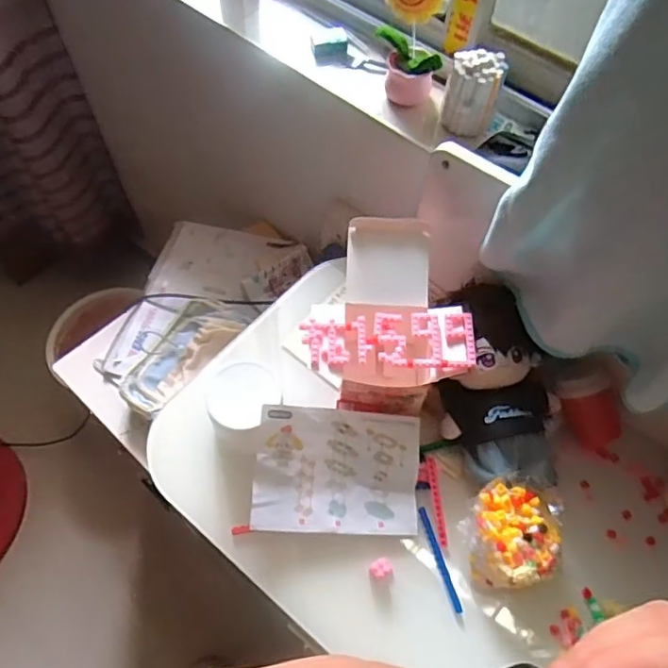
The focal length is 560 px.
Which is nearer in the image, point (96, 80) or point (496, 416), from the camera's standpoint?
point (496, 416)

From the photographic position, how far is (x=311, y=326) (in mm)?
584

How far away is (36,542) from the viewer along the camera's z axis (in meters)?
1.241

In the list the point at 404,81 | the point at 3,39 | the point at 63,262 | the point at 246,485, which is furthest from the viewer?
the point at 63,262

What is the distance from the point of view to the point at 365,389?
0.583 meters

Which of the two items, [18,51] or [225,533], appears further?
[18,51]

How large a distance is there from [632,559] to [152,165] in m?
1.193

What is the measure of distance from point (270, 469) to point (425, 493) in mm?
163

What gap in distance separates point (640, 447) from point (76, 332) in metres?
1.064

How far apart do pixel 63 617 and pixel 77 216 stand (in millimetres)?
906

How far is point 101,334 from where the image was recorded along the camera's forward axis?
872mm

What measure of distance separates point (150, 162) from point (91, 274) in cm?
40.3

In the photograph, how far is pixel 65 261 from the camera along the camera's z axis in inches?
58.19

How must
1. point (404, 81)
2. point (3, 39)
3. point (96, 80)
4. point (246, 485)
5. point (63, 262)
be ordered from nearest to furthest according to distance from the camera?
1. point (246, 485)
2. point (404, 81)
3. point (3, 39)
4. point (96, 80)
5. point (63, 262)

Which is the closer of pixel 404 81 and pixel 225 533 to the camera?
pixel 225 533

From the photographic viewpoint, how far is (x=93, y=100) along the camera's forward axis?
120.8 centimetres

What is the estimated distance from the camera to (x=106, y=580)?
1230 millimetres

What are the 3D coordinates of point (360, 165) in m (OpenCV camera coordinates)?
(0.043, -0.270, 0.900)

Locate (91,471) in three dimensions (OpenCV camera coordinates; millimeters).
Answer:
(-569, 322, 1316)

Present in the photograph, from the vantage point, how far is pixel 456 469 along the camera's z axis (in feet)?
1.987

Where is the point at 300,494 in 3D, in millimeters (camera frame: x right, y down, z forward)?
(-34, 161, 563)

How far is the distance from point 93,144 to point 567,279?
1147 mm

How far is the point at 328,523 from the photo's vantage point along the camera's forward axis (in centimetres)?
55.5
